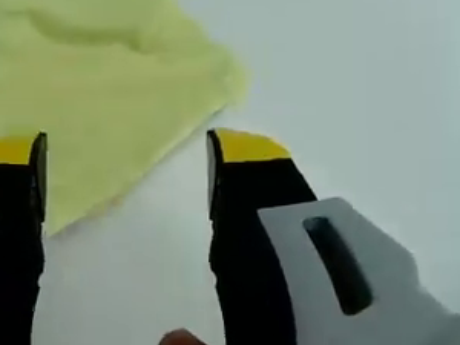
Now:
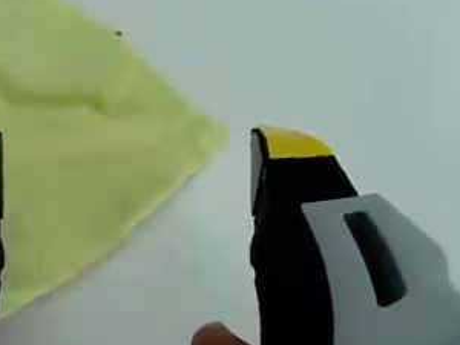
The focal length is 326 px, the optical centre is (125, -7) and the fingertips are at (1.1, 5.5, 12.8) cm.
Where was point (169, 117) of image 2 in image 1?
[200, 56]
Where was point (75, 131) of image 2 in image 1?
[111, 66]
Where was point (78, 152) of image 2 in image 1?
[115, 84]
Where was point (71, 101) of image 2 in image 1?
[108, 39]
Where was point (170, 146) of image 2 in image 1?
[200, 83]
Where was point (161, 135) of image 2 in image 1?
[192, 73]
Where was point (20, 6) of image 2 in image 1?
out of view
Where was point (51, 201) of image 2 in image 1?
[88, 128]
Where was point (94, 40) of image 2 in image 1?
out of view
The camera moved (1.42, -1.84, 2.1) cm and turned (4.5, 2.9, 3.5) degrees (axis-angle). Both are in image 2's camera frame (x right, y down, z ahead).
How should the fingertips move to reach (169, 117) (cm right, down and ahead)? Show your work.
In image 1: (200, 56)
Lens distortion: too large to triangulate
Depth ≈ 18.4 cm
Right of the camera ≈ 2.7 cm
Down from the camera ≈ 7.4 cm
Offset = (right, down, depth) − fingertips = (2.7, 7.4, 18.4) − (1.1, 5.5, 12.8) = (1.6, 1.9, 5.6) cm
Between the fingers? no
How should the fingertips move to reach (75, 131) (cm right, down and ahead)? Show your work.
In image 1: (111, 66)
Lens distortion: too large to triangulate
Depth ≈ 17.9 cm
Right of the camera ≈ -2.9 cm
Down from the camera ≈ 8.1 cm
Offset = (right, down, depth) − fingertips = (-2.9, 8.1, 17.9) − (1.1, 5.5, 12.8) = (-4.0, 2.6, 5.1) cm
Between the fingers? no
